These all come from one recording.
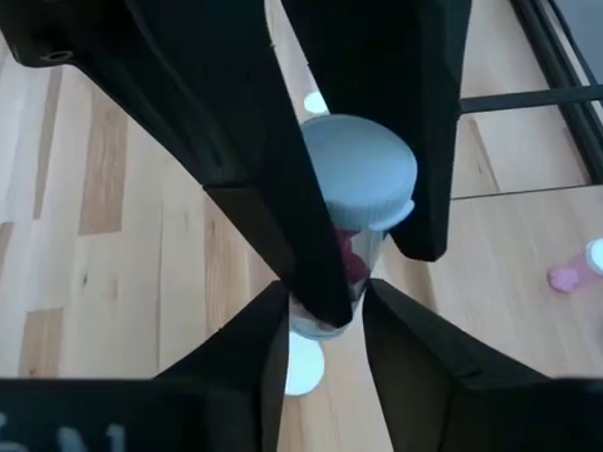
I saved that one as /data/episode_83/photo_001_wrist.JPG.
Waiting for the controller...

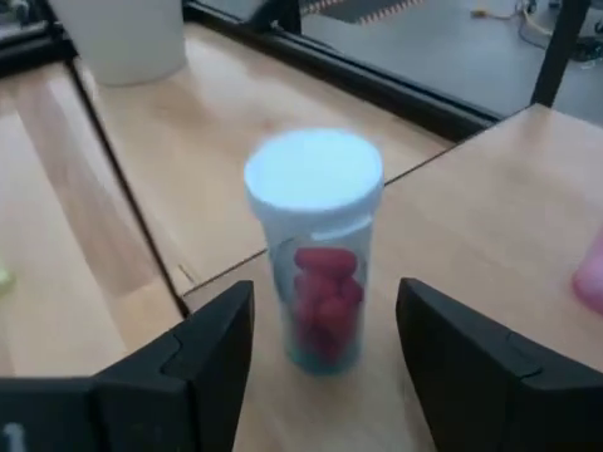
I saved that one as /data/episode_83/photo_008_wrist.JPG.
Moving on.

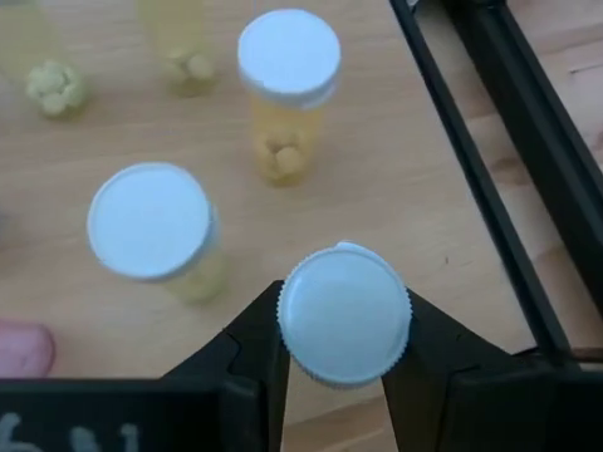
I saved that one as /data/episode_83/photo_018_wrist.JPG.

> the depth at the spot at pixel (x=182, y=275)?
About 91 mm.
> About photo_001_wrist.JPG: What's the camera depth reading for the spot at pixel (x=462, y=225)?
About 361 mm.
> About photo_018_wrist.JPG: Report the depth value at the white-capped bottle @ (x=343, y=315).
About 82 mm.
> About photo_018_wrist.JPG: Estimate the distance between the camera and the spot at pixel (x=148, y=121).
About 165 mm.
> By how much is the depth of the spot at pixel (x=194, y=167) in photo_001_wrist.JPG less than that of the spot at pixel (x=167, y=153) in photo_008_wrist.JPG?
202 mm.
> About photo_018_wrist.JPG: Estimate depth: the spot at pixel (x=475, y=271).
About 156 mm.
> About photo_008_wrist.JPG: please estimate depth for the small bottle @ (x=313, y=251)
About 77 mm.
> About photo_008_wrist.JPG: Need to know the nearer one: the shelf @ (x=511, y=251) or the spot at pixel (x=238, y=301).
The spot at pixel (x=238, y=301).
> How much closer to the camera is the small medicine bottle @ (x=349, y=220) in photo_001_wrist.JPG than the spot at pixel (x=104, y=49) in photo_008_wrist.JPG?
279 mm.
